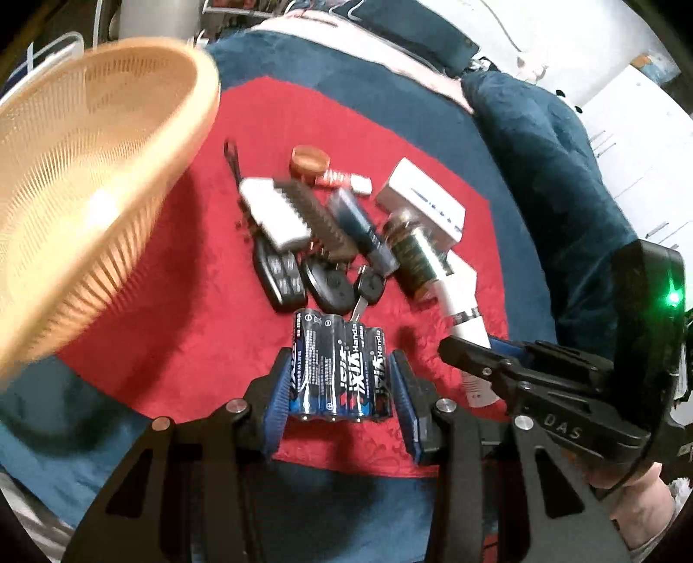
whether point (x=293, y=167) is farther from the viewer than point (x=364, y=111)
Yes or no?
No
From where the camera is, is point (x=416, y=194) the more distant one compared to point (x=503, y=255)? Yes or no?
No
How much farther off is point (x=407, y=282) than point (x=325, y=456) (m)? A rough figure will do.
About 0.09 metres.
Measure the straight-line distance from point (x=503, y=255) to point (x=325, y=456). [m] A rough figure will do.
Close to 0.38 metres.
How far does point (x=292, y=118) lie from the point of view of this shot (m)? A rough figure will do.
Estimated at 0.28 metres.
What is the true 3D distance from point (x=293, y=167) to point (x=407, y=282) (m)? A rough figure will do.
Approximately 0.16 metres.
